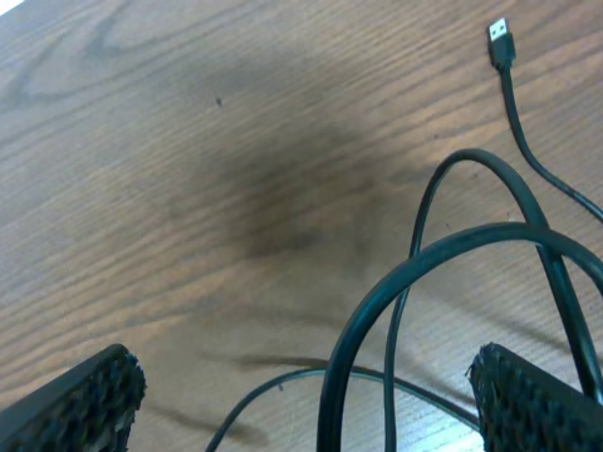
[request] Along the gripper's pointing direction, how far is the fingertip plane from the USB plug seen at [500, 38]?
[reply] 23.6 centimeters
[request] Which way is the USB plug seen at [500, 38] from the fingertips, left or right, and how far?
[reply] right by 13.3 centimeters
